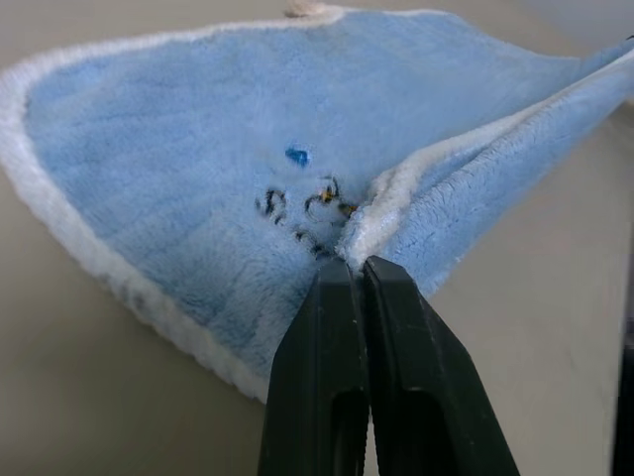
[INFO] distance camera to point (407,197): 0.120 metres
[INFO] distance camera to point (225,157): 0.128 metres
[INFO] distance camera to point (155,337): 0.093 metres
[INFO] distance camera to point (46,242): 0.100 metres
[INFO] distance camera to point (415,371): 0.060 metres
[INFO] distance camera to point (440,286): 0.133 metres
